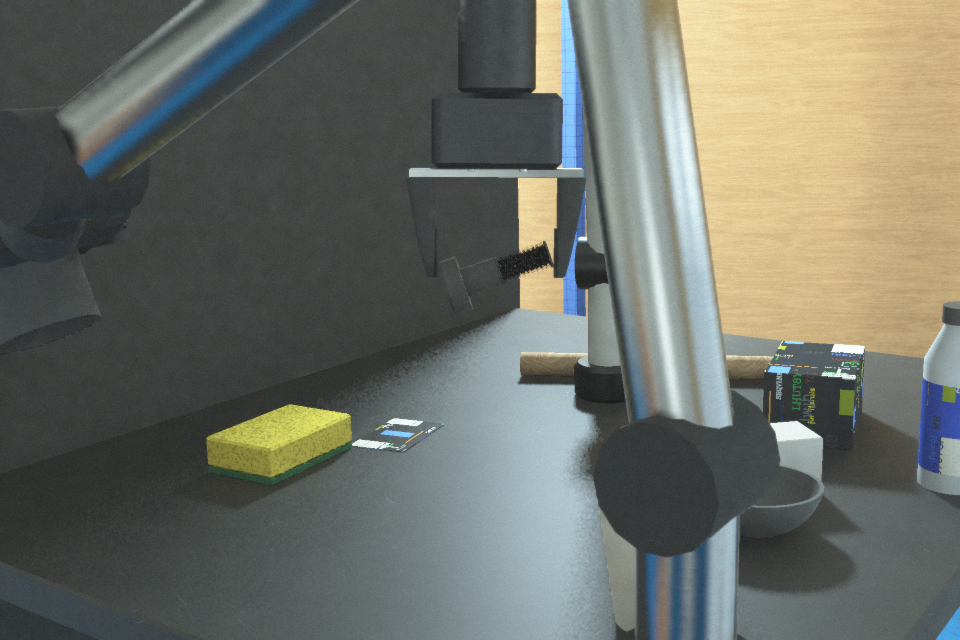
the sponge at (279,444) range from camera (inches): 38.9
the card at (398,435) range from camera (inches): 43.4
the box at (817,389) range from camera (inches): 40.7
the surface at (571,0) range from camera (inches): 22.2
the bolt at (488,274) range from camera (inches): 31.8
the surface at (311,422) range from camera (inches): 41.1
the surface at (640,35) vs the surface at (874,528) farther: surface at (874,528)
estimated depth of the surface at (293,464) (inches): 39.5
